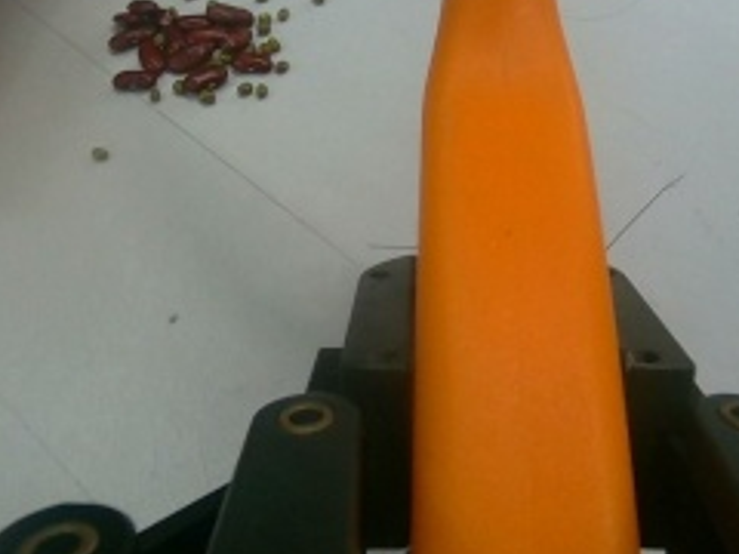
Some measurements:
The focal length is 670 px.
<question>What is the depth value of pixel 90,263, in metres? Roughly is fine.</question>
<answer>0.20</answer>
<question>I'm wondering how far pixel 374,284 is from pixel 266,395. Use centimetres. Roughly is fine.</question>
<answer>9</answer>
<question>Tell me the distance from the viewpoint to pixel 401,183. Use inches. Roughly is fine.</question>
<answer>8</answer>
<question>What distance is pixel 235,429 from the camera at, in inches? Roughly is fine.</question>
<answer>7</answer>
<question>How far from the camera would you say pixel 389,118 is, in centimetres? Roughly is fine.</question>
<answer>23</answer>
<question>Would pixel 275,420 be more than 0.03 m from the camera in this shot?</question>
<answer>yes</answer>
